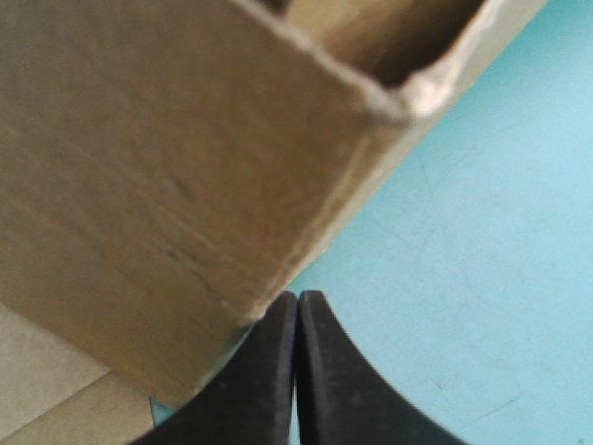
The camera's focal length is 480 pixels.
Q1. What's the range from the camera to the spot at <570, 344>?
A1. About 25.7 centimeters

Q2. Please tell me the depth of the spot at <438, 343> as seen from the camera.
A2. About 24.2 centimeters

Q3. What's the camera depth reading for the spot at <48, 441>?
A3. About 18.7 centimeters

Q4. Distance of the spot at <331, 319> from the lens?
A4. About 10.3 centimeters

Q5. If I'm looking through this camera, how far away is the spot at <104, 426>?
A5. About 19.3 centimeters

